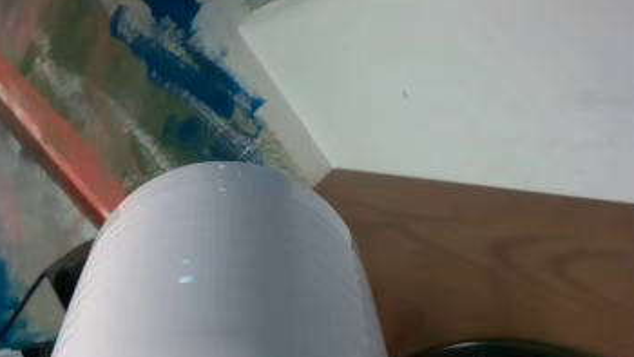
Query: Could you estimate how far the spot at pixel (62, 89) is from the camera in millimeters?
Result: Around 990 mm.
Query: distance camera the spot at pixel (415, 240)
Measure in millimeters.
Result: 888 mm.
Query: How much more depth does the spot at pixel (392, 91) have than the spot at pixel (546, 323) in millimeters?
Result: About 282 mm.
Query: What distance separates the spot at pixel (520, 294) from the camera in millimeters?
Result: That's 691 mm.
Query: Tell me the distance between the camera and the spot at pixel (426, 263). Measure in millimeters.
Result: The spot at pixel (426, 263) sits about 831 mm away.
